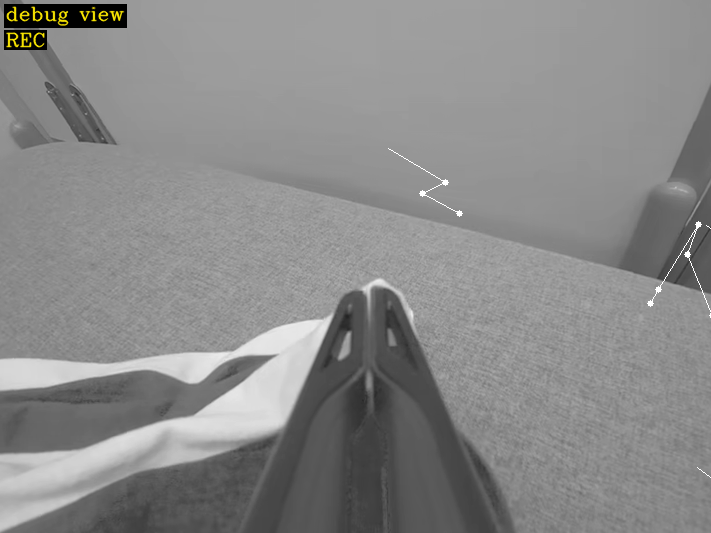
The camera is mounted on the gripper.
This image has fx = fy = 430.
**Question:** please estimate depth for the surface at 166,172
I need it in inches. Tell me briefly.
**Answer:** 13.2 in.

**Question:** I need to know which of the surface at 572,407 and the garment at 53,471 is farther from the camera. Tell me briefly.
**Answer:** It would be the surface at 572,407.

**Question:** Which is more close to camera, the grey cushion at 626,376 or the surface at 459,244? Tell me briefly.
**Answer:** It's the grey cushion at 626,376.

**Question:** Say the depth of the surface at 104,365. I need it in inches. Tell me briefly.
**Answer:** Depth: 7.6 in.

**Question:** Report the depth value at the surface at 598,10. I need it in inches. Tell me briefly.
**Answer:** That's 13.5 in.

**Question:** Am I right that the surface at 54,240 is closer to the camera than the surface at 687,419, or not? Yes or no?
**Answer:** no

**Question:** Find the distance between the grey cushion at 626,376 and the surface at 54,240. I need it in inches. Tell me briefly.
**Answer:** ~12.9 in

